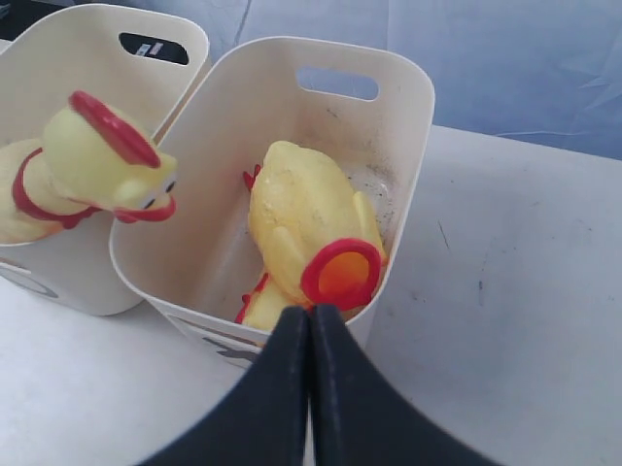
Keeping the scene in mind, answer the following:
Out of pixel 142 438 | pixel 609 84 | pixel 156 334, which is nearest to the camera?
pixel 142 438

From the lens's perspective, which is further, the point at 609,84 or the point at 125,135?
the point at 609,84

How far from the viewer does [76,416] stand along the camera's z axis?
37.3 centimetres

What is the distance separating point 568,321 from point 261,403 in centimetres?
38.5

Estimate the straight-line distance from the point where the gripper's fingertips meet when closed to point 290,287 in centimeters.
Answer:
18.2

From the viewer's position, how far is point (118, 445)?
0.359 metres

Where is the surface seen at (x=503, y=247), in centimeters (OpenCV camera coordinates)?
(17.4, 3.0, 43.0)

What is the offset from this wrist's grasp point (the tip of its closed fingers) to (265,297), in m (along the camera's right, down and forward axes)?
(-0.029, 0.025, 0.204)

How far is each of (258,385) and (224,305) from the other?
1.117 ft

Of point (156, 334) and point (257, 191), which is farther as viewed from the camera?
point (156, 334)

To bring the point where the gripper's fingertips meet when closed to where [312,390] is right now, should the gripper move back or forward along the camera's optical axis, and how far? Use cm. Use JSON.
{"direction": "back", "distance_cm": 2.4}

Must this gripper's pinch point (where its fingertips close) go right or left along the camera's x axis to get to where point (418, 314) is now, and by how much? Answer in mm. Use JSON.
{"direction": "right", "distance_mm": 92}

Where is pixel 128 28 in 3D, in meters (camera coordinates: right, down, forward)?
(-0.162, -0.166, 0.433)

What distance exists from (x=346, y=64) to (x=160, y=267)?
0.716ft

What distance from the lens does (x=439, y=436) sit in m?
0.064

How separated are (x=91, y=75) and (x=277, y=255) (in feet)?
1.006

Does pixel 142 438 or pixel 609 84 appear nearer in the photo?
pixel 142 438

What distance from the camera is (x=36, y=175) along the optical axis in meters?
0.272

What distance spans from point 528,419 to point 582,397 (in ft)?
0.149

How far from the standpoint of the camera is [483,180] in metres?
0.474

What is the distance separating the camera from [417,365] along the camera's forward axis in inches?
14.84

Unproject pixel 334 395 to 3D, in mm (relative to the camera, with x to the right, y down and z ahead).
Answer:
(4, 29, 77)

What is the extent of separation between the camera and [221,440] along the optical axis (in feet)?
0.211

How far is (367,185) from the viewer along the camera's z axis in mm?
475

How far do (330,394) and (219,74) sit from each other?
1.122 ft

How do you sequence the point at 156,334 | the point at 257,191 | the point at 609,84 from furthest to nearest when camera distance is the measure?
the point at 609,84, the point at 156,334, the point at 257,191

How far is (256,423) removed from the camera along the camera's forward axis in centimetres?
6.9
